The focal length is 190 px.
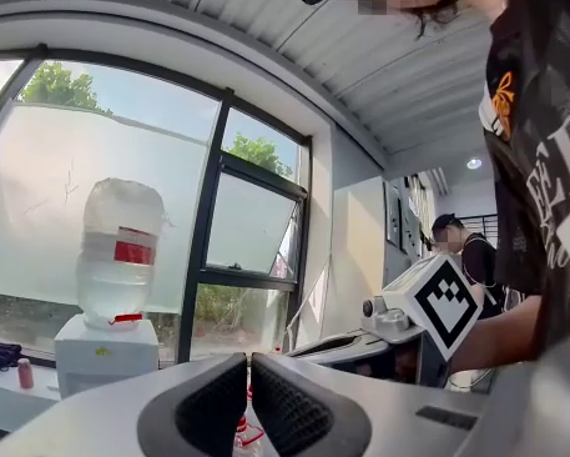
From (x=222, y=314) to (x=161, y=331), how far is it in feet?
1.48

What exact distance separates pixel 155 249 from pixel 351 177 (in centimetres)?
185.9

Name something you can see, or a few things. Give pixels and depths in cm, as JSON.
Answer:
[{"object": "dispenser", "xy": [102, 360], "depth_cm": 27.5}]

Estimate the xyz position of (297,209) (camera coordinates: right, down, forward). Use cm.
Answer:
(11.8, -18.1, 179.8)

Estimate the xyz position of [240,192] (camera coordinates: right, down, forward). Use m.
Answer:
(-0.334, -0.277, 1.413)

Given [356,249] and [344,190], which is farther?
[344,190]

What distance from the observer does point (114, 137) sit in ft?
2.94

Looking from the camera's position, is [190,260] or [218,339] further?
[218,339]

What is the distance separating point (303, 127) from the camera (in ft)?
6.38

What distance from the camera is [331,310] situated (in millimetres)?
1340

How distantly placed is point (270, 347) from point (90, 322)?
4.791ft

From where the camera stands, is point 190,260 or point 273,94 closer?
point 190,260

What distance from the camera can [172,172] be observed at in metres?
1.12

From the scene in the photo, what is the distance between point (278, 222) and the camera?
5.350ft

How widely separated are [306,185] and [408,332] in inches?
71.58

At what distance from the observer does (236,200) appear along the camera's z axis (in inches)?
54.31

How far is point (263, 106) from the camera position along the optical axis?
1678 mm

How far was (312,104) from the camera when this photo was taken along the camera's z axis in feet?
5.68
